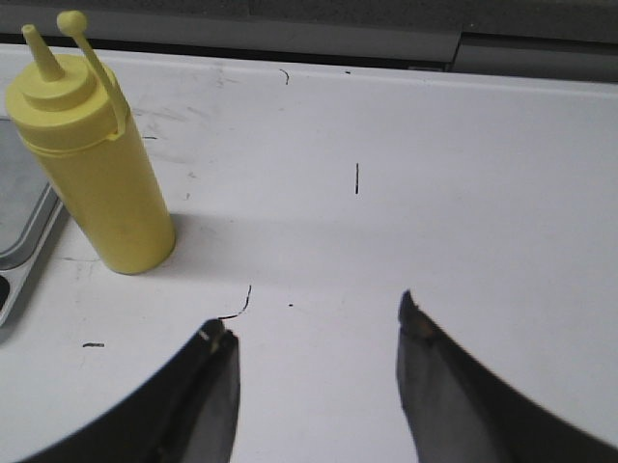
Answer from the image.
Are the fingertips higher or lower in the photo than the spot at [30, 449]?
Higher

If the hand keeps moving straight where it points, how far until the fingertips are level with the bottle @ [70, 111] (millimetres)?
Approximately 164 mm

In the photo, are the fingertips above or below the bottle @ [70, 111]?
Below

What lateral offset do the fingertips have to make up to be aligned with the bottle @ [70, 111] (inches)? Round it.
Left by 5 in

